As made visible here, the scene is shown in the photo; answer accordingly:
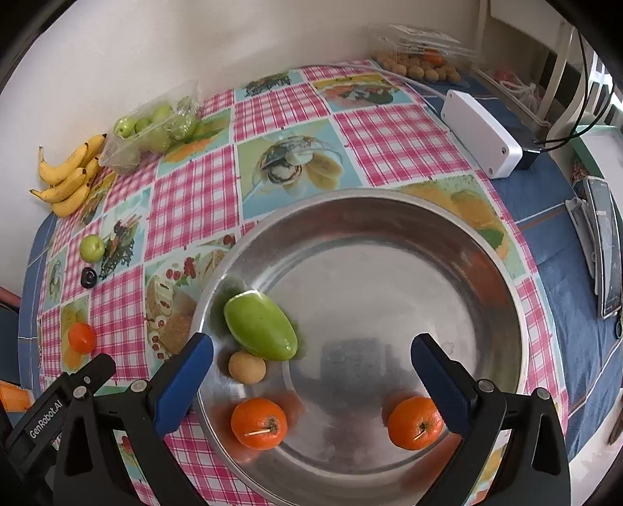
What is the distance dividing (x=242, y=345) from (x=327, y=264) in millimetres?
87

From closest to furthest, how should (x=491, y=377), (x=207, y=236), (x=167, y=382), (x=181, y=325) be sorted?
(x=167, y=382) → (x=491, y=377) → (x=181, y=325) → (x=207, y=236)

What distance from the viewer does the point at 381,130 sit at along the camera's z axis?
23.1 centimetres

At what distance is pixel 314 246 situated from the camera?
0.185 meters

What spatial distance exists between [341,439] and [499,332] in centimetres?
13.7

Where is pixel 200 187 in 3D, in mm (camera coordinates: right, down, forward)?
(-125, -91, 241)

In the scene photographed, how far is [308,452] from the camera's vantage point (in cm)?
13.7

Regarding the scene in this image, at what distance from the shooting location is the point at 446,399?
2.81 inches

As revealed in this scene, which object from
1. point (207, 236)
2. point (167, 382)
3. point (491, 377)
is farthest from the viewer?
point (207, 236)

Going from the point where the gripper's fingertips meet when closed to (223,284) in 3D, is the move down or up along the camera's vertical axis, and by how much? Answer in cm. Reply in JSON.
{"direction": "up", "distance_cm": 2.5}

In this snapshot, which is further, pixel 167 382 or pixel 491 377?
pixel 491 377

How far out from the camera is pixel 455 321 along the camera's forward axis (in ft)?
0.499

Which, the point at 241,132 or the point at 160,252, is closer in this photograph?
the point at 160,252

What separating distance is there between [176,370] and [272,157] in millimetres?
226

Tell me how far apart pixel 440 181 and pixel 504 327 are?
0.481 ft

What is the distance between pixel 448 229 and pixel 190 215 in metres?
0.244

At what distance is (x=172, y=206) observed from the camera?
239 millimetres

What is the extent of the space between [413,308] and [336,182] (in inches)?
5.17

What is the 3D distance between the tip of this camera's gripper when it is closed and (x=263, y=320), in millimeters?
35

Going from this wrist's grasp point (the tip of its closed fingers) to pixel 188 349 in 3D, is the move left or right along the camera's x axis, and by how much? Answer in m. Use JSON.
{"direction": "left", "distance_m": 0.055}

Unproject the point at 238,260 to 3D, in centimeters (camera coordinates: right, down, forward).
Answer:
(-5.1, -0.5, 16.5)

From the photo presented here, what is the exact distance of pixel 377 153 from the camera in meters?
0.221

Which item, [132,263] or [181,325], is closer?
[181,325]

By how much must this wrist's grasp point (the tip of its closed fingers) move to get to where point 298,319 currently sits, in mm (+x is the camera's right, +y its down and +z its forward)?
(-10, 2, 45)

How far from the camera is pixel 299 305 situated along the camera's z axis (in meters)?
0.177

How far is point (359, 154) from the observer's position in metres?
0.222

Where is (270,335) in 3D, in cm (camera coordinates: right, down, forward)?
(-2.5, 4.3, 14.4)
